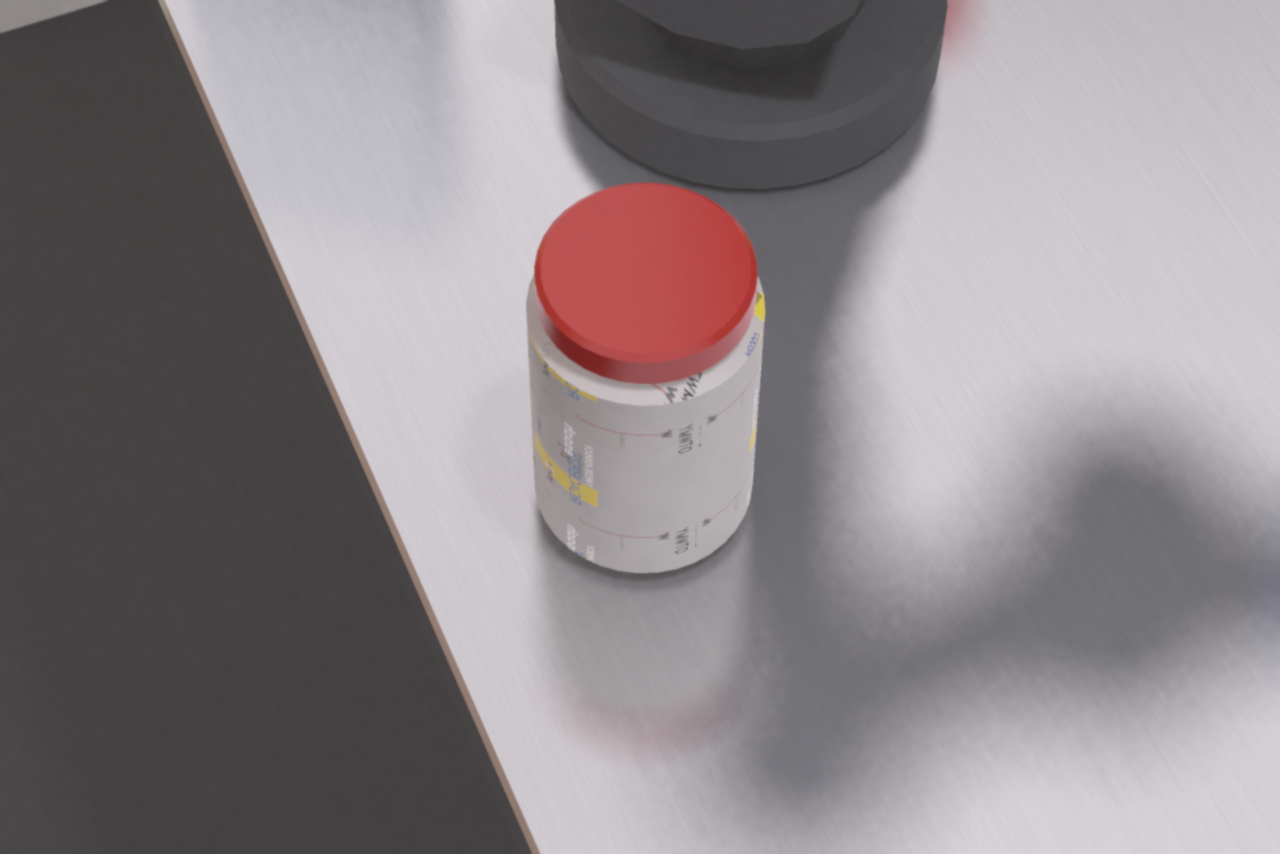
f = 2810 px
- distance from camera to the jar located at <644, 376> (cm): 82
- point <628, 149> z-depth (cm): 101
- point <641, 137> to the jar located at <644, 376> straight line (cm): 19
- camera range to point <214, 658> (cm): 172
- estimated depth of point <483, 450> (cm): 94
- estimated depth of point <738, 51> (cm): 99
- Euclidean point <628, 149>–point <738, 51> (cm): 5
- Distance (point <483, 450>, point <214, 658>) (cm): 81
